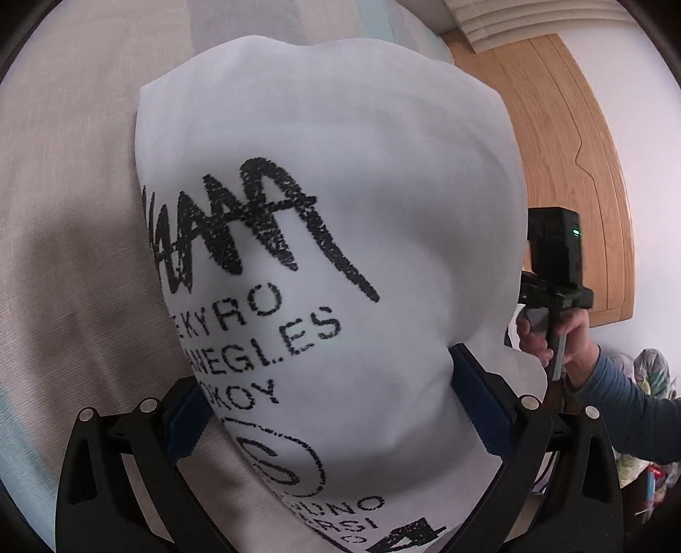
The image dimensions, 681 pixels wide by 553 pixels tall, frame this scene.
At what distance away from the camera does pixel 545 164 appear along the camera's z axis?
0.647 meters

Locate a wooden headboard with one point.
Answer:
[575,149]

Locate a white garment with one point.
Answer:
(341, 170)

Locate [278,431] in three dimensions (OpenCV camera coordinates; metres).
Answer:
(-0.017, 0.045, 0.068)

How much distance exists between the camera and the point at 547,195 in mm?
683

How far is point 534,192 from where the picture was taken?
70.8 centimetres

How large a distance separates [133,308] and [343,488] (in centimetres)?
9.9

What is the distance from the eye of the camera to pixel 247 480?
0.284ft

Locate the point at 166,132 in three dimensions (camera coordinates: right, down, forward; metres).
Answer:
(-0.057, -0.049, 0.064)

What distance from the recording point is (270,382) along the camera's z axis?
6.6 centimetres

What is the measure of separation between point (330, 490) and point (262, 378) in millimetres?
53

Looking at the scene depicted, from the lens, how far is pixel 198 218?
0.062 meters

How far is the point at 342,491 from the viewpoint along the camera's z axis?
7.3cm

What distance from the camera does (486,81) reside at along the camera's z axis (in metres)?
0.653
